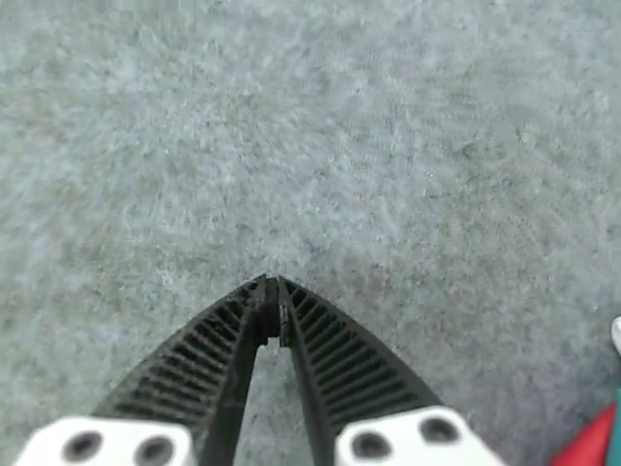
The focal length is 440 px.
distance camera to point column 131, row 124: 0.16 m
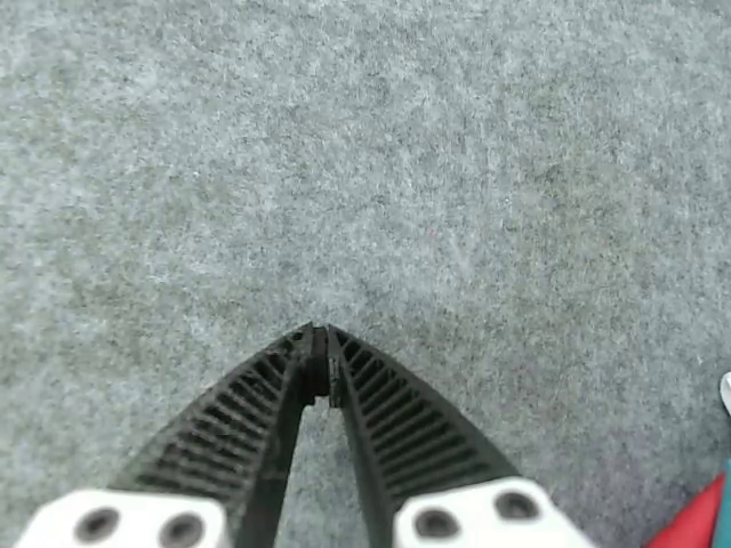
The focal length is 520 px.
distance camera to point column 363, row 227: 0.16 m
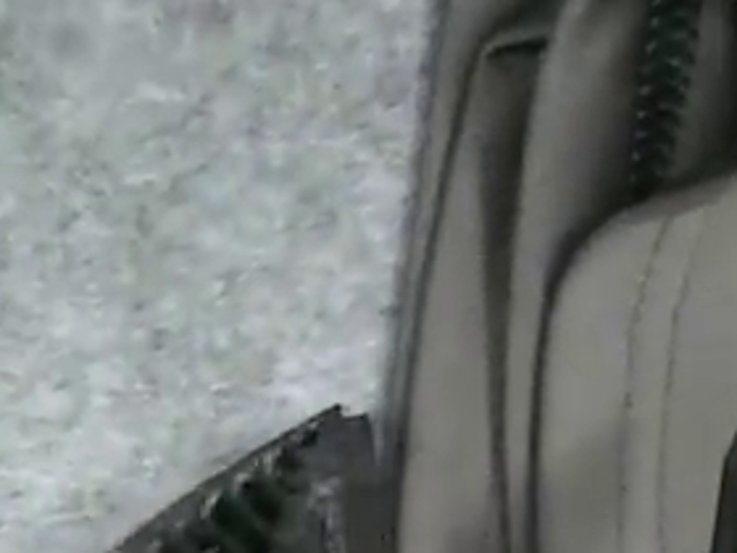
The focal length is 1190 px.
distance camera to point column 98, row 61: 0.12 m
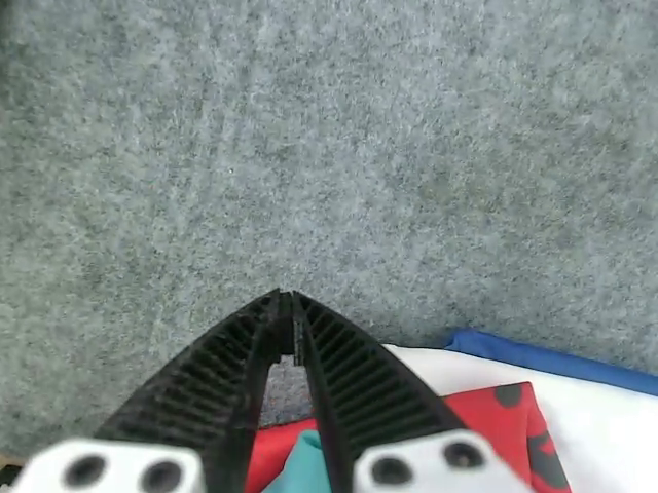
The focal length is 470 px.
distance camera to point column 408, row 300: 0.19 m
